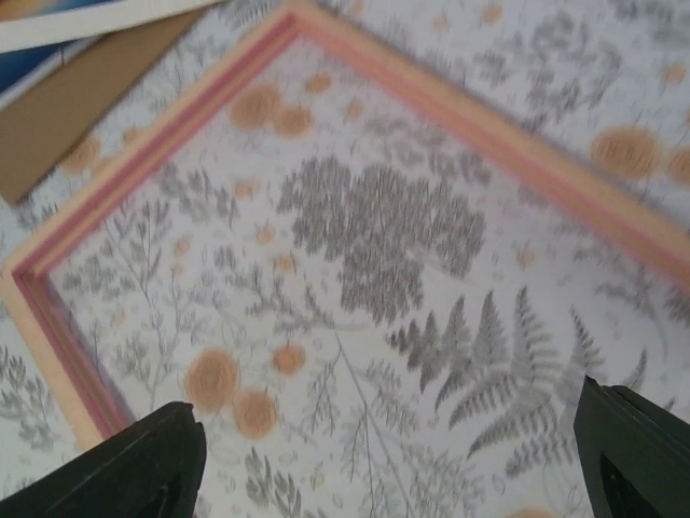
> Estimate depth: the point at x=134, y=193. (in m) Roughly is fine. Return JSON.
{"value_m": 0.39}
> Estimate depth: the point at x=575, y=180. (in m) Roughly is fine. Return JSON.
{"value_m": 0.27}
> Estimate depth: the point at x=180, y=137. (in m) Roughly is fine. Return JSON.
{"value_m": 0.39}
